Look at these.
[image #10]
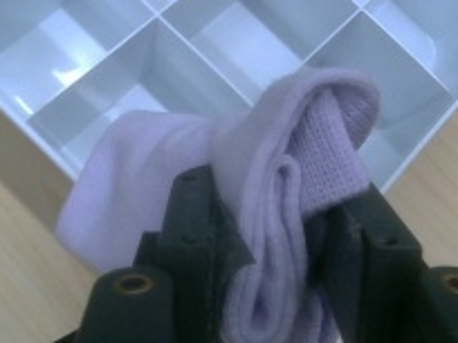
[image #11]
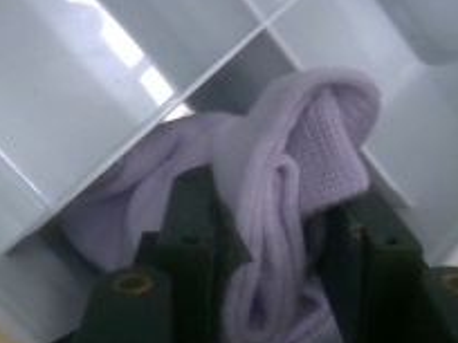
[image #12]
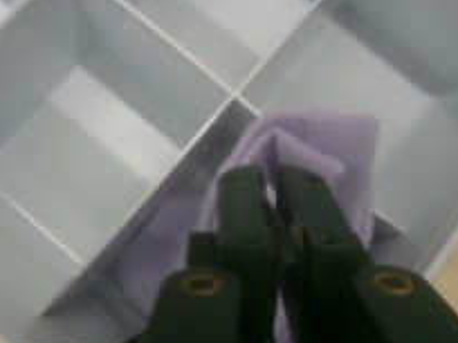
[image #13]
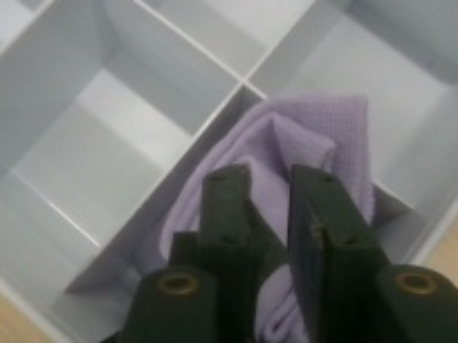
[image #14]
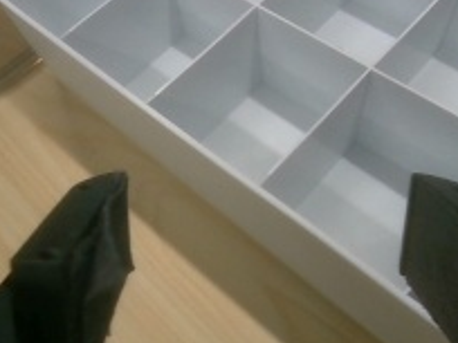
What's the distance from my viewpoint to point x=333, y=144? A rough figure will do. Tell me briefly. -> The range from the camera to point x=333, y=144 is 0.22 m.
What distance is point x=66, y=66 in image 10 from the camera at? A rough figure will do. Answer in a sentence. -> Relative to the camera, point x=66, y=66 in image 10 sits at a depth of 0.26 m.
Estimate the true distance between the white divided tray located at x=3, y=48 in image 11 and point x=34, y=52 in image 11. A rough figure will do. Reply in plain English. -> Straight-line distance, the white divided tray located at x=3, y=48 in image 11 to point x=34, y=52 in image 11: 0.01 m.
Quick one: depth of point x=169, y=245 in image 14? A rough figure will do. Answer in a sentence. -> The distance from the camera to point x=169, y=245 in image 14 is 0.23 m.
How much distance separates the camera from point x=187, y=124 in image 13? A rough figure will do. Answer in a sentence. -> Looking through the camera, point x=187, y=124 in image 13 is about 0.19 m away.
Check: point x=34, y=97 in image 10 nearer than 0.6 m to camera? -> yes
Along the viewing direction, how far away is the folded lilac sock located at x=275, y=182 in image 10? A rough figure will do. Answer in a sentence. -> The depth of the folded lilac sock located at x=275, y=182 in image 10 is 0.09 m.
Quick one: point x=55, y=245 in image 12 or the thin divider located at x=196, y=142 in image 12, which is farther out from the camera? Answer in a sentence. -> Comparing the thin divider located at x=196, y=142 in image 12 with point x=55, y=245 in image 12, the object at greater depth is point x=55, y=245 in image 12.
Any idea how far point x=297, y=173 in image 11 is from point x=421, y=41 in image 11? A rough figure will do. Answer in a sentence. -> The distance of point x=297, y=173 in image 11 from point x=421, y=41 in image 11 is about 0.12 m.
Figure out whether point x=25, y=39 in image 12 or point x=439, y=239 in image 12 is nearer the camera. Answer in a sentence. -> Comparing point x=439, y=239 in image 12 and point x=25, y=39 in image 12, the smaller distance from the camera belongs to point x=439, y=239 in image 12.
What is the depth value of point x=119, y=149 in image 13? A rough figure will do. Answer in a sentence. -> In camera coordinates, point x=119, y=149 in image 13 has a depth of 0.19 m.
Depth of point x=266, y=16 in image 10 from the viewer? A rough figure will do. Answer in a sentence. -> From where the picture was taken, point x=266, y=16 in image 10 is about 0.29 m away.
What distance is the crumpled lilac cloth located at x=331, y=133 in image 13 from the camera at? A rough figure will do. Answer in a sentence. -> The estimated depth of the crumpled lilac cloth located at x=331, y=133 in image 13 from the camera is 0.11 m.
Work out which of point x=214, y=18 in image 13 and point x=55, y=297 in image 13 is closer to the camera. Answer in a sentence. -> Measured from the camera, the closer of point x=214, y=18 in image 13 and point x=55, y=297 in image 13 is point x=55, y=297 in image 13.
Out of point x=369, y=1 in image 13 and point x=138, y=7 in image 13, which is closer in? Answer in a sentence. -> Point x=369, y=1 in image 13 and point x=138, y=7 in image 13 differ in depth, and the closer of them is point x=138, y=7 in image 13.
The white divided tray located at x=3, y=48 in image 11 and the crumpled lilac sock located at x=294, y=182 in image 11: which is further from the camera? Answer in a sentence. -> Between the white divided tray located at x=3, y=48 in image 11 and the crumpled lilac sock located at x=294, y=182 in image 11, the one lying at greater depth is the white divided tray.
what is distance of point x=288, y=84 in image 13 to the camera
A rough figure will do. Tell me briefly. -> Point x=288, y=84 in image 13 is at a depth of 0.20 m.
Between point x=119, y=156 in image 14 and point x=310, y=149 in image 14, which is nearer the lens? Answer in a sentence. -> Of point x=310, y=149 in image 14 and point x=119, y=156 in image 14, the camera is closer to point x=310, y=149 in image 14.
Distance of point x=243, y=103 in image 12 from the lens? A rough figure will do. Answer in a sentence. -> Looking through the camera, point x=243, y=103 in image 12 is about 0.12 m away.
